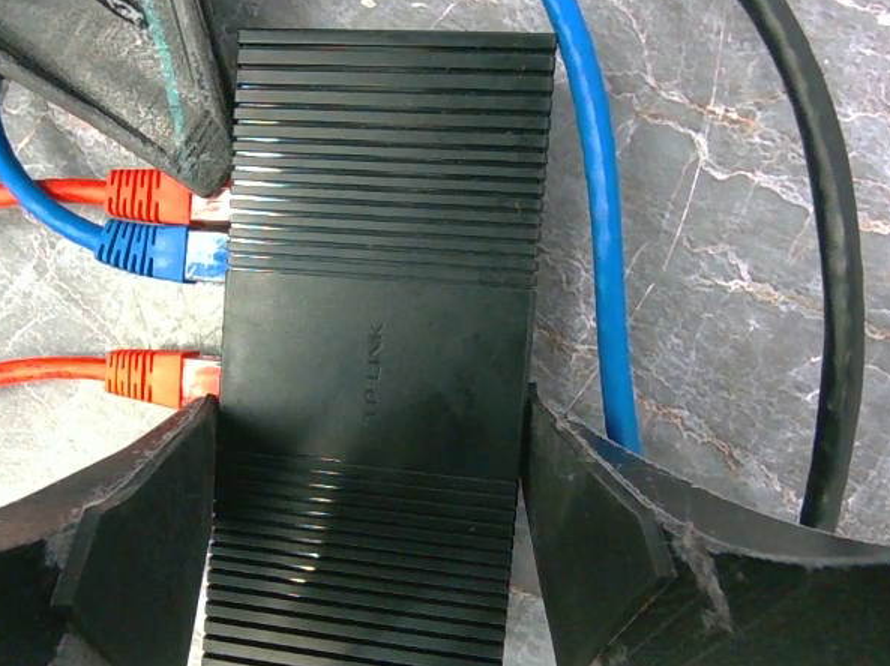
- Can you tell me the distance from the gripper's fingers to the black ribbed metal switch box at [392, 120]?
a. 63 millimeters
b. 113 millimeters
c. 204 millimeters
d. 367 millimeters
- a. 63 millimeters
